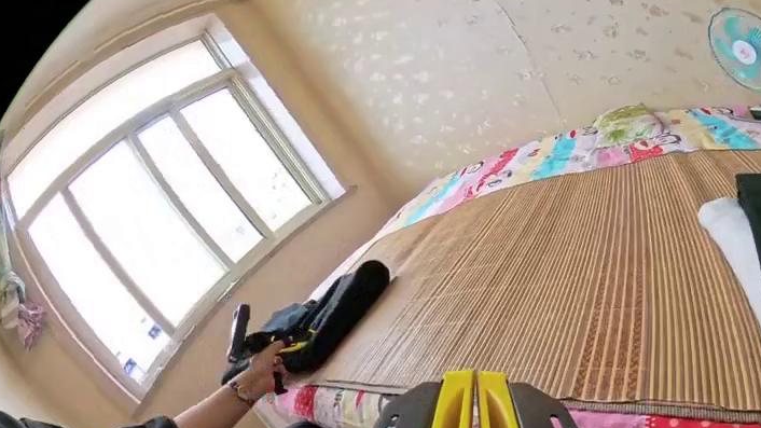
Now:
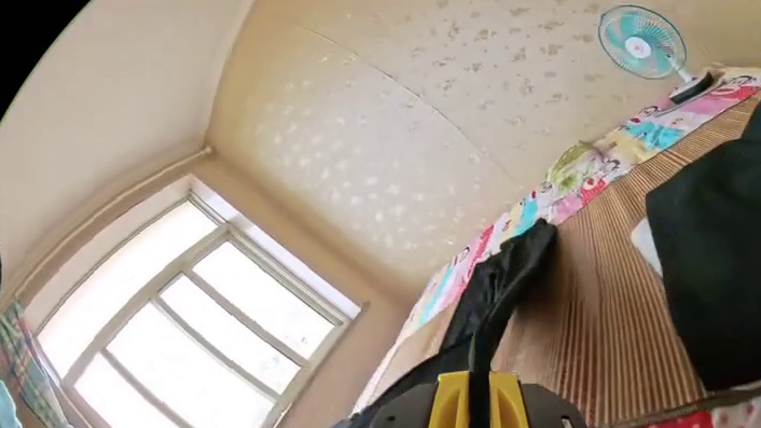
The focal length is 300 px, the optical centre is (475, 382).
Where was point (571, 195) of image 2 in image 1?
[618, 148]
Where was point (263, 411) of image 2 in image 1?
[213, 278]
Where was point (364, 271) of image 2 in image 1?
[362, 153]
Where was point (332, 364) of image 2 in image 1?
[298, 243]
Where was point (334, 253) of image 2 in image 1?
[335, 126]
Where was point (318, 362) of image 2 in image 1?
[284, 237]
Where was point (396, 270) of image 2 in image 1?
[396, 161]
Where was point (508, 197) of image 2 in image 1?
[544, 127]
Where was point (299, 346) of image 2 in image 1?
[268, 216]
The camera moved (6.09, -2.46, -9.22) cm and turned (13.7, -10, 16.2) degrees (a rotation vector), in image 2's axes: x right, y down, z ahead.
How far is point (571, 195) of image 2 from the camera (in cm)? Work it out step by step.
In image 1: (618, 148)
Lens distortion: too large to triangulate
Estimated depth ≈ 93.0 cm
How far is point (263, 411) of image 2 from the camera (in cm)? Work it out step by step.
In image 1: (213, 278)
Lens distortion: too large to triangulate
Estimated depth ≈ 156.8 cm
